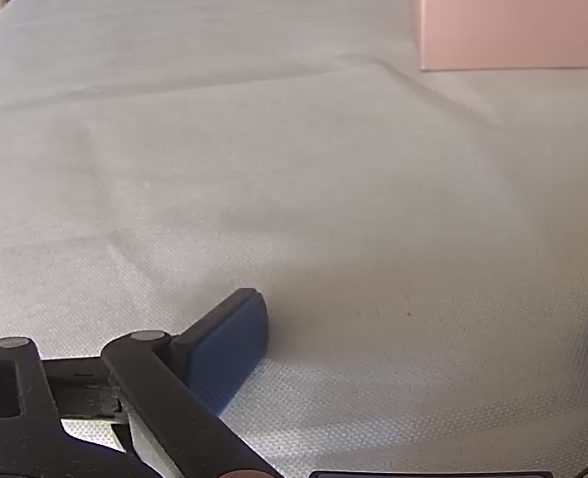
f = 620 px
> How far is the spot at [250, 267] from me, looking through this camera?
The spot at [250, 267] sits about 0.180 meters away.
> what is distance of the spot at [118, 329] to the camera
Roughly 0.169 meters from the viewpoint.
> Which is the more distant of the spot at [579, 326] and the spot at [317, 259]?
My answer is the spot at [317, 259].
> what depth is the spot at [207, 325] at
About 0.126 meters.
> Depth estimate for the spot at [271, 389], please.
About 0.150 meters from the camera.
